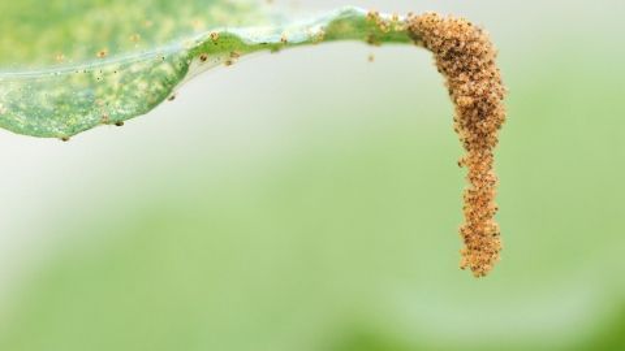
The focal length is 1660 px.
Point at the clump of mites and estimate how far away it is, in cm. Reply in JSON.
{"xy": [472, 125], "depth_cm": 11.3}
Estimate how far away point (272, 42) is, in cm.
10.5
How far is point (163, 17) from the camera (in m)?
0.109
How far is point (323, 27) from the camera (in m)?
0.106
